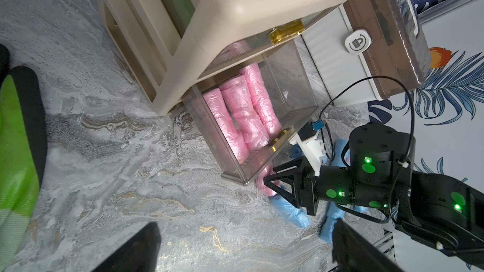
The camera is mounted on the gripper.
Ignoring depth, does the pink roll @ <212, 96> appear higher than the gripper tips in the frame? yes
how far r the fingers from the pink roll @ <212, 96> approx. 18.1 cm
